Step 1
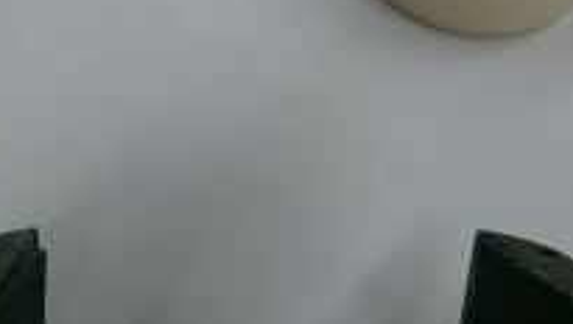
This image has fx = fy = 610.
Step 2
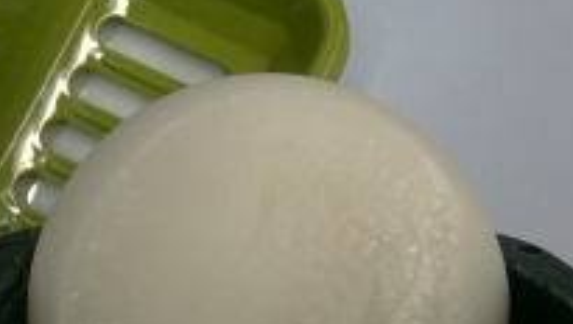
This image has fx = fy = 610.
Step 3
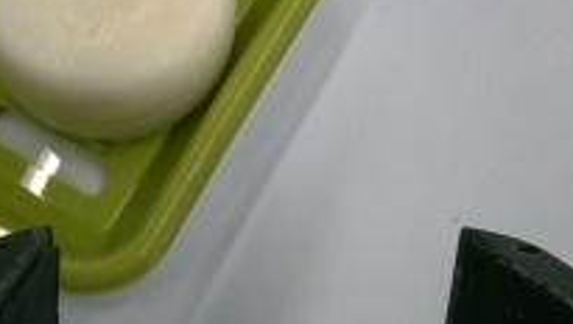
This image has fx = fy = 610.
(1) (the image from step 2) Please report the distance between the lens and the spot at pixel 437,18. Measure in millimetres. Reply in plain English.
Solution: Close to 211 mm.
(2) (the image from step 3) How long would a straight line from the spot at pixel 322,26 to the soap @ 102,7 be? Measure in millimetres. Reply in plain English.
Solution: Straight line: 83 mm.
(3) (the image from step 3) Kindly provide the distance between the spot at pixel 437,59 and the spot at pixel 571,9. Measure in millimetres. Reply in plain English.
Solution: It's about 50 mm.
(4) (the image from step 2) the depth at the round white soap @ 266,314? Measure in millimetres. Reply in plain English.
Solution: Around 72 mm.
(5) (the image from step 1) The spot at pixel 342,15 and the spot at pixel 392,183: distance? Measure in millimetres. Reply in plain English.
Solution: I get 51 mm.
